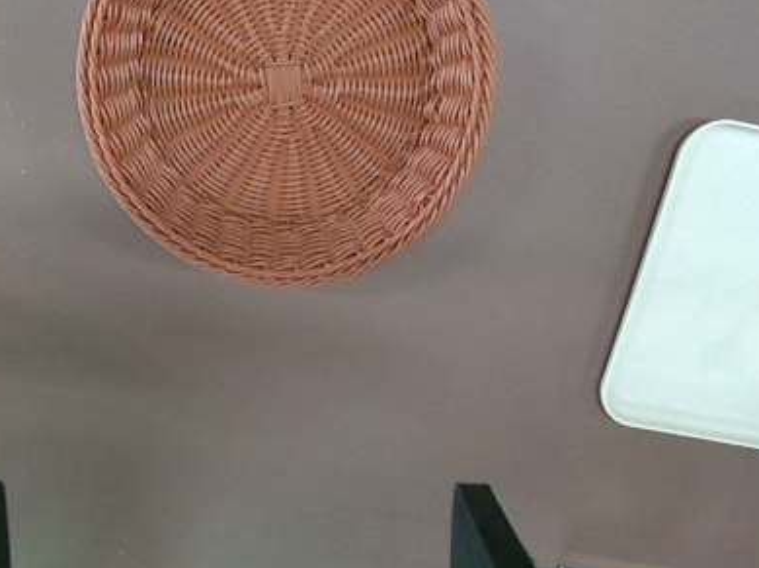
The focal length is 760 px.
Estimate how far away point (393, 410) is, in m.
0.657
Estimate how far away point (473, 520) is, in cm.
13.0
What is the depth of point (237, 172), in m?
0.590
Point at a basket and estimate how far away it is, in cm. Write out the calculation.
Pixel: (289, 36)
Opposite edges: (79, 72), (494, 72)
Apparent span = 494 - 79 = 415 px
Real span ~ 29.1 cm
Distance = focal length * real span / apparent span = 760 * 29.1 / 415 = 53.3 cm
